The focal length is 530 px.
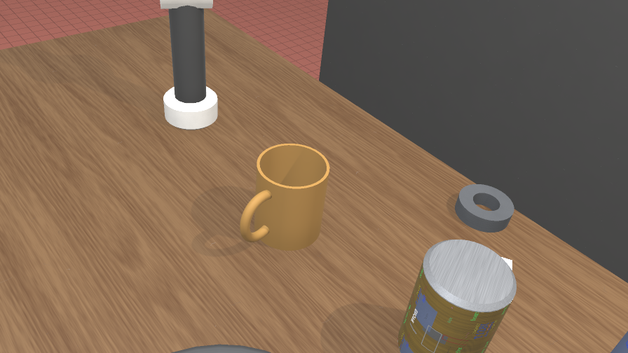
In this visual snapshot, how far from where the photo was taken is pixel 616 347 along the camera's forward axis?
0.461m

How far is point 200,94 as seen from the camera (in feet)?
2.312

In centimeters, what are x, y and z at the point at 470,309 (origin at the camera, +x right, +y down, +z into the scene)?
(11.6, 9.8, 39.6)

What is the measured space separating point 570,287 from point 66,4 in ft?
8.787

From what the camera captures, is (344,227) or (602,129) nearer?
(344,227)

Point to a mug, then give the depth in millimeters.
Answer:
(285,205), 526 millimeters

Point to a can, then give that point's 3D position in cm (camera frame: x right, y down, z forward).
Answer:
(457, 300), at (10.7, 9.2, 39.8)

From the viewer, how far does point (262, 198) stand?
51.5cm

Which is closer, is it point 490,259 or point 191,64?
point 490,259

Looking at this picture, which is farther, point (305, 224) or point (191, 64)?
point (191, 64)

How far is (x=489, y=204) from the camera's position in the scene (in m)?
0.652

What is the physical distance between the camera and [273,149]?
56.1 cm

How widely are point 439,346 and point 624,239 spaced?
657 mm

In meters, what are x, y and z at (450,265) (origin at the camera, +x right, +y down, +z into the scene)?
(0.108, 0.070, 0.424)

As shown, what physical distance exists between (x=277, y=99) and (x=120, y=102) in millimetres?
224

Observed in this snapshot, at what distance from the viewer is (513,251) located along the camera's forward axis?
60.1 centimetres

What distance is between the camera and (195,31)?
64.6 centimetres

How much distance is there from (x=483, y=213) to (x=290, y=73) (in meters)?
0.402

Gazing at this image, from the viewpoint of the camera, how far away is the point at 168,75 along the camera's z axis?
0.822 m
